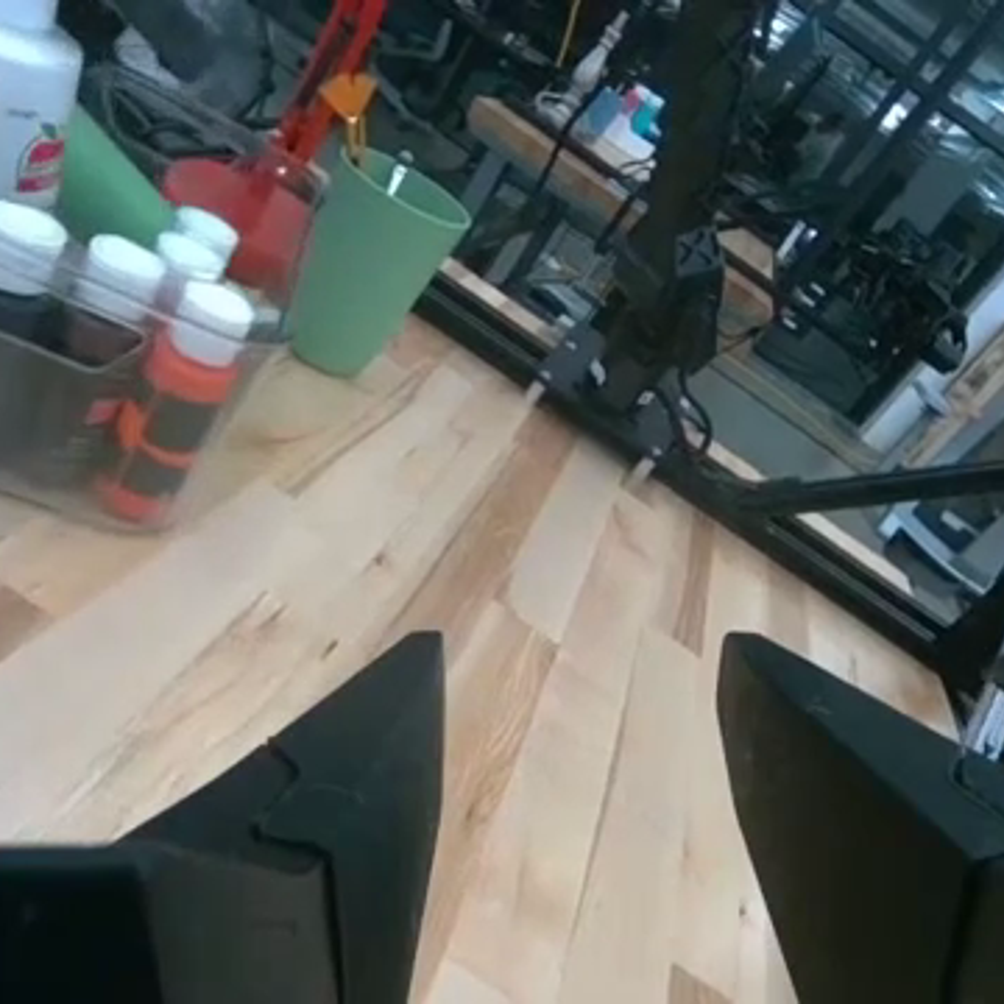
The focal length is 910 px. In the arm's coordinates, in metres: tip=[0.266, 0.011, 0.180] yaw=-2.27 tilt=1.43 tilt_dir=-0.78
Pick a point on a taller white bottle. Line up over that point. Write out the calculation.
Taller white bottle: pixel (1, 82)
Where the gripper would land: below the picture
Gap right in the picture ≈ -0.194 m
Gap up in the picture ≈ 0.264 m
Picture right, in the arm's axes = (cos(yaw), sin(yaw)) = (cos(-2.27), sin(-2.27)) = (-0.644, -0.765)
Picture up, in the arm's axes = (-sin(yaw), cos(yaw)) = (0.765, -0.644)
Move = gap right × picture right + gap up × picture up = -0.194 × (-0.644, -0.765) + 0.264 × (0.765, -0.644) = (0.327, -0.022) m
New position = tip + move = (0.266, 0.011) + (0.327, -0.022) = (0.593, -0.011) m
Distance to move = √(0.327² + (-0.022)²) = 0.328 m
Lined up to begin with (within 0.02 m)? 0.328 ≥ 0.02, so no
